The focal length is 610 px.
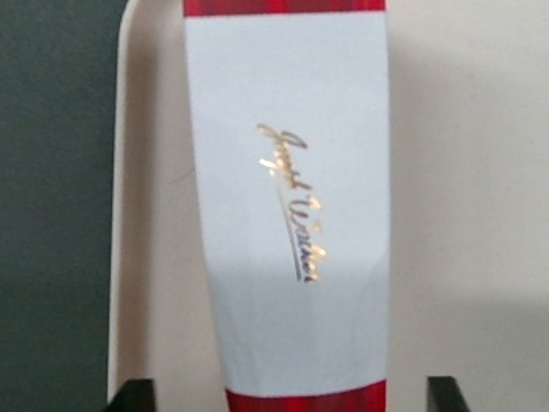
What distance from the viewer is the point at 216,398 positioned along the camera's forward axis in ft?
0.685

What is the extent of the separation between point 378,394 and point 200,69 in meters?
0.071

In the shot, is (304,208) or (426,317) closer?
(304,208)

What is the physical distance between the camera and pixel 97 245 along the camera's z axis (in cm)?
21.1

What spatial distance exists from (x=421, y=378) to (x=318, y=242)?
117mm

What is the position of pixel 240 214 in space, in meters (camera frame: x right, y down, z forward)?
(-0.006, 0.002, 0.112)

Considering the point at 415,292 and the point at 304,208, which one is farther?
the point at 415,292

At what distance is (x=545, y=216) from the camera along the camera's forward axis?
198 millimetres

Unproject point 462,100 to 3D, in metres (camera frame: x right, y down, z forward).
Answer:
(0.063, -0.035, 0.196)

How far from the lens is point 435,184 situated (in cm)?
20.0

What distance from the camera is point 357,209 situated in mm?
112

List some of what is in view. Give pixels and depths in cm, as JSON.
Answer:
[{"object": "box", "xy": [289, 206], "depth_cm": 11.1}]

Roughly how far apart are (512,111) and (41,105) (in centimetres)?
15.7

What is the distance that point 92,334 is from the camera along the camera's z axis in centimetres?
21.4

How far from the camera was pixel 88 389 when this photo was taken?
21.6 centimetres

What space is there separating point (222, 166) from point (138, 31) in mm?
100

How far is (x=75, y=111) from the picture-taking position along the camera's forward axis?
0.679 feet
